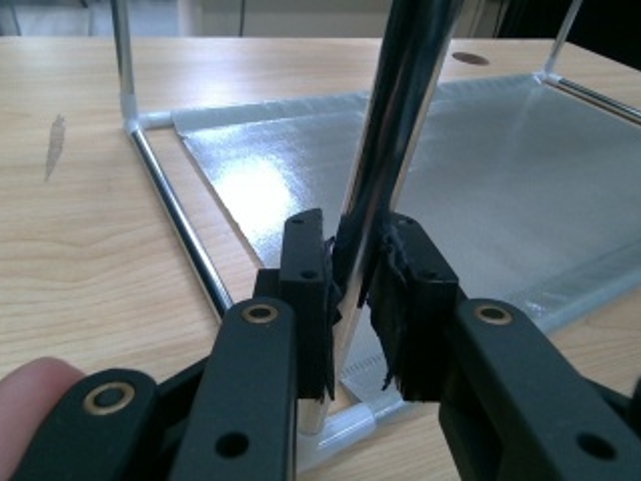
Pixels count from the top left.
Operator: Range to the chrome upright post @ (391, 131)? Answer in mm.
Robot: Approximately 81 mm.
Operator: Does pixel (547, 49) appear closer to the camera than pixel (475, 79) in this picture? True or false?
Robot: False.
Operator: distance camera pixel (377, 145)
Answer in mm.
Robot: Approximately 83 mm.
